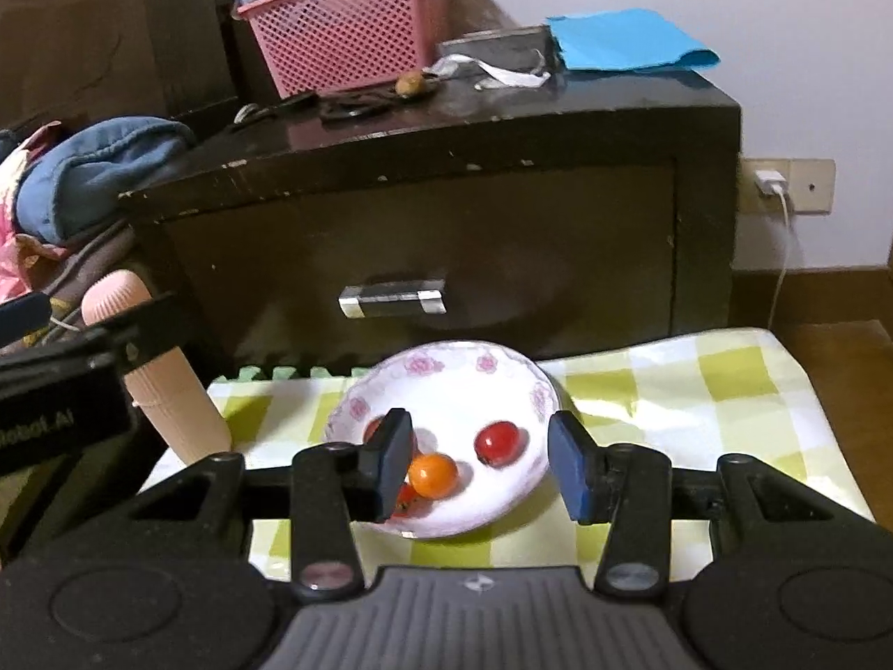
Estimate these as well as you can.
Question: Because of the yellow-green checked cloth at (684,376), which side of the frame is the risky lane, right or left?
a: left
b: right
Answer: b

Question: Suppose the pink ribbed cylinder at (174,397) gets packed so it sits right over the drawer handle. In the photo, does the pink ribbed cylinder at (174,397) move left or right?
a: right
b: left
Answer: a

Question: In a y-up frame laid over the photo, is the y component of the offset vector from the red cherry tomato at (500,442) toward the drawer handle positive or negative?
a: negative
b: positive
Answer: b

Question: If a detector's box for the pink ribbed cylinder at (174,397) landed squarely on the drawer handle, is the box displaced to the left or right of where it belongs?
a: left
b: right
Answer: b

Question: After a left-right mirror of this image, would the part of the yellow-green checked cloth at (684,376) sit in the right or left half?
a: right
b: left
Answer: b

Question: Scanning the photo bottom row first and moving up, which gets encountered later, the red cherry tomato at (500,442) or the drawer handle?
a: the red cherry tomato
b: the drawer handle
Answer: b

